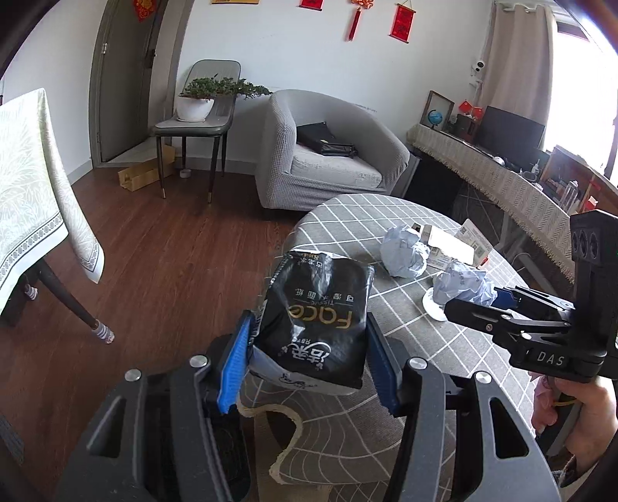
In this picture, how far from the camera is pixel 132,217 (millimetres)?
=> 998 mm.
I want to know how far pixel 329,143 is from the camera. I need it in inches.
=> I'd say 44.9 in.
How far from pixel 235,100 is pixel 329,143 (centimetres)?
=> It's about 71.2 cm.
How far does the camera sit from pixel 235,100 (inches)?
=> Roughly 48.8 in from the viewpoint.
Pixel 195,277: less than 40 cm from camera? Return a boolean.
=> False
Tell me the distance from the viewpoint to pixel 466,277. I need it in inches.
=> Roughly 6.2 in from the viewpoint.
